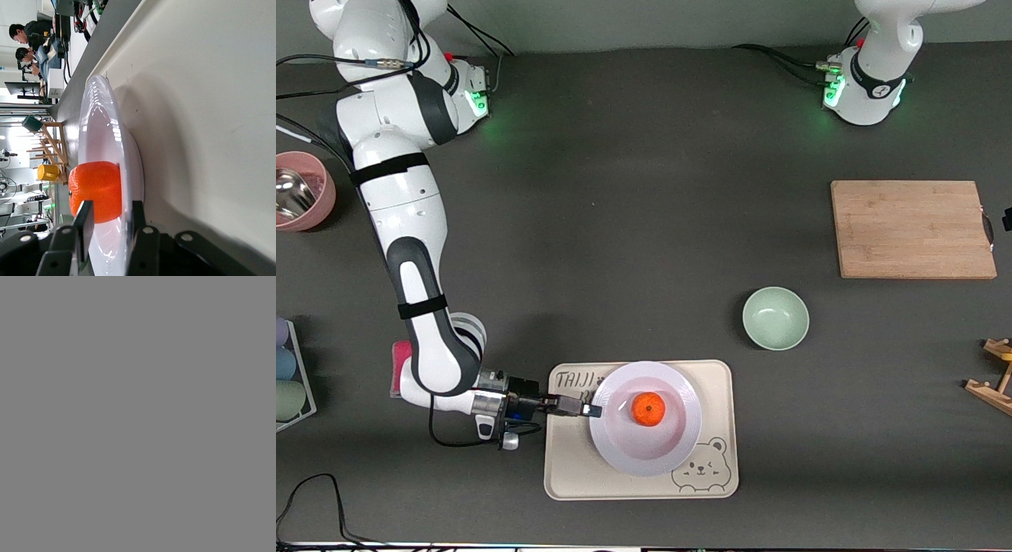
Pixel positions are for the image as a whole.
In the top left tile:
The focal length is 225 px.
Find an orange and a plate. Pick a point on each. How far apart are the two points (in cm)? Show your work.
Orange: at (97, 195), depth ≈ 21.0 cm
Plate: at (108, 131), depth ≈ 27.5 cm
Gap in the image plane ≈ 6.2 cm
Depth gap = 27.5 - 21.0 = 6.5 cm
Total distance = √(gap in the image plane² + depth gap²) = √(6.2² + 6.5²) = 9.0 cm
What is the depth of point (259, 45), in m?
0.095
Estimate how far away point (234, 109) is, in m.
0.108
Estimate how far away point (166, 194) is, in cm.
17.0
